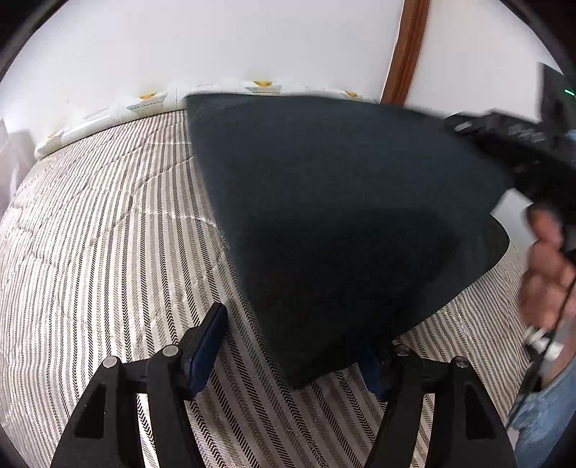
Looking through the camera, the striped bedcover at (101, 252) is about 5 inches away.
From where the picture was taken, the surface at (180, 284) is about 5 inches away.
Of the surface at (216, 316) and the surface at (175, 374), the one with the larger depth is the surface at (216, 316).
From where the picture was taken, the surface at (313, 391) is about 4 inches away.
